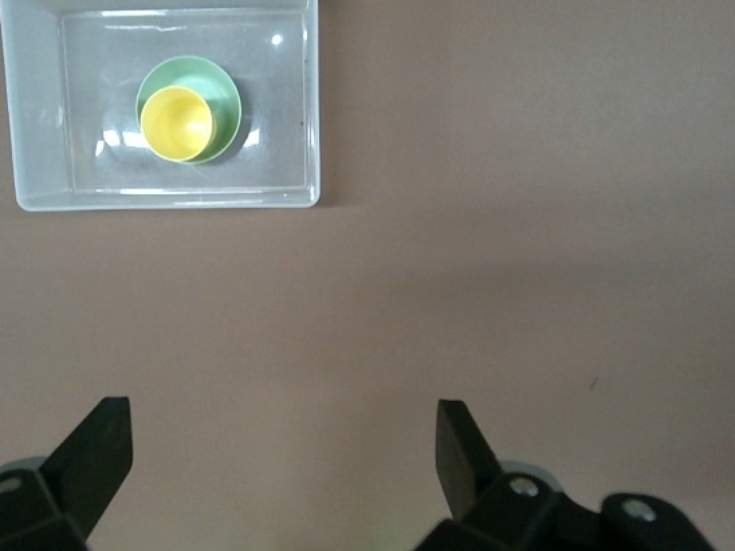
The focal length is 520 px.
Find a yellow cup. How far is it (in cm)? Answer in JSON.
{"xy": [176, 121], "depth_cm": 57.6}
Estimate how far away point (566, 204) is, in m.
0.64
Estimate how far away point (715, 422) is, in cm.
67.9
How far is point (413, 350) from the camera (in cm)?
66.5
